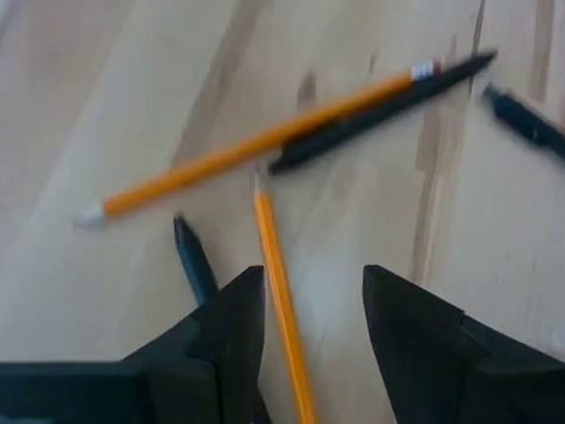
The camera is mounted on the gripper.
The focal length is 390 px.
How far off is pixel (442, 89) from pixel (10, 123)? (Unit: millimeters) About 201 millimeters apart.
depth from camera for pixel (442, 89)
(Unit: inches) Depth: 7.8 inches.
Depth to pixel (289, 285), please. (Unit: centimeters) Estimated at 16.0 centimeters.
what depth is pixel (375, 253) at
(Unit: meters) Maybe 0.172 meters.
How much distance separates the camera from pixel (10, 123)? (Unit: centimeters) It's about 16.1 centimeters away.
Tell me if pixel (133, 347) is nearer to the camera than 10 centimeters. no
